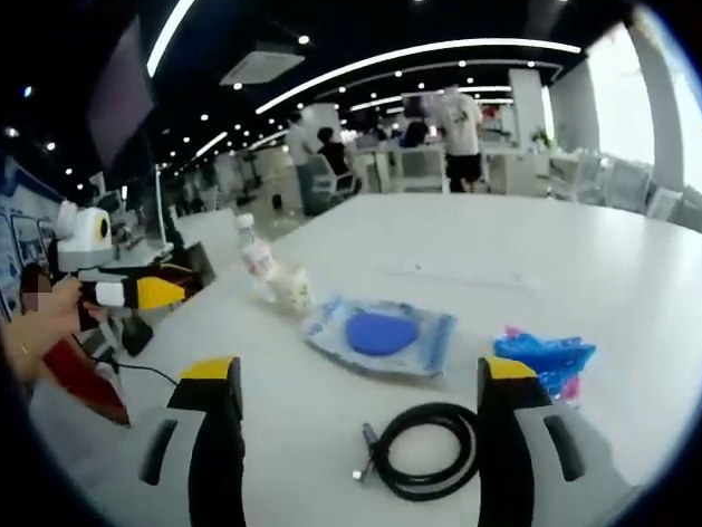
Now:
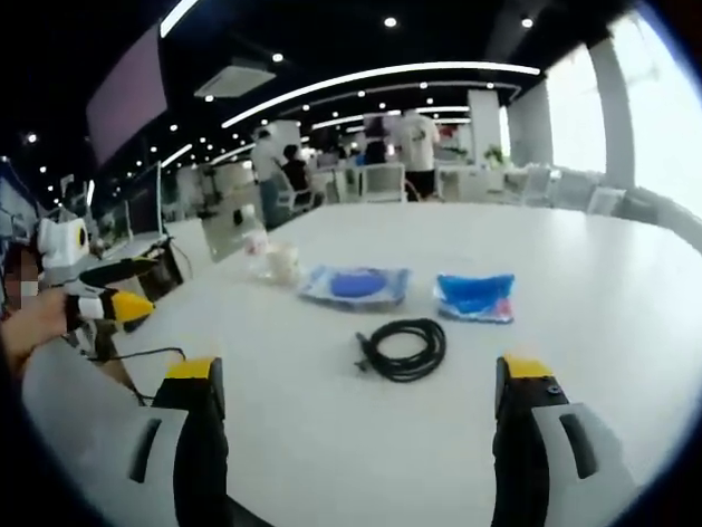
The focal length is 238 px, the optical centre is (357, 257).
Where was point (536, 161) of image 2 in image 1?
[584, 146]
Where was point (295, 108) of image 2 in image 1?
[331, 91]
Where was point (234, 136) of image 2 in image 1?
[271, 121]
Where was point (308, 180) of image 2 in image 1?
[348, 163]
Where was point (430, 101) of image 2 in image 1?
[470, 80]
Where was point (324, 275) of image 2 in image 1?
[339, 309]
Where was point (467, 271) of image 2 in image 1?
[529, 313]
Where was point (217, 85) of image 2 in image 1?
[243, 71]
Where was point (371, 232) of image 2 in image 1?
[409, 237]
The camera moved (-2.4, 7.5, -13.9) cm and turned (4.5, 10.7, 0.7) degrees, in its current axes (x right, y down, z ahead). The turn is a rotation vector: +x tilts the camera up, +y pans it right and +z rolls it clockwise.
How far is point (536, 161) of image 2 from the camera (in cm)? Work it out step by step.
Match in image 1: (584, 146)
Lens distortion: too large to triangulate
Depth ~ 341.7 cm
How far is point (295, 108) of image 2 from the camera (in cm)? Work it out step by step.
Match in image 1: (331, 91)
Lens distortion: too large to triangulate
Depth ~ 474.6 cm
